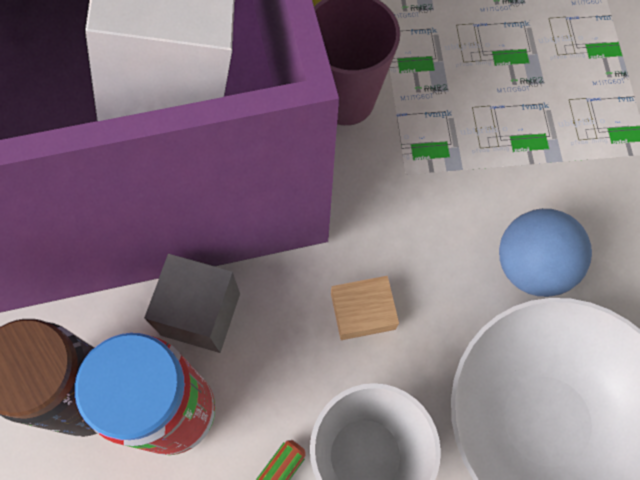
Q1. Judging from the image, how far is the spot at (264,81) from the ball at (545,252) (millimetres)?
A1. 279 mm.

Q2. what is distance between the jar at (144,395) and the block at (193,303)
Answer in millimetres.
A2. 108 mm.

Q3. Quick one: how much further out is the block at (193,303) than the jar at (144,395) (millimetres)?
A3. 99 mm.

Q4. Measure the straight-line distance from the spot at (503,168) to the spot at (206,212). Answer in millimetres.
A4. 268 mm.

